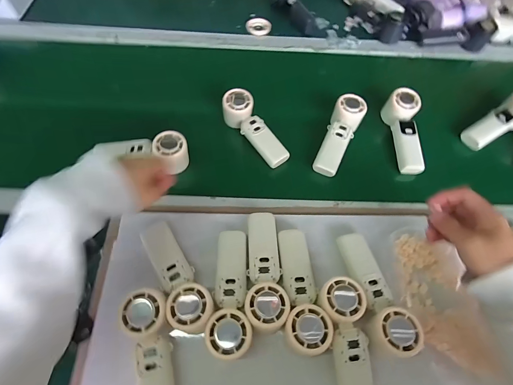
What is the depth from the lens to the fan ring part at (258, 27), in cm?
70.9
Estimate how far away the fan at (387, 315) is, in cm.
38.7
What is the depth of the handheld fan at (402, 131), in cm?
55.1
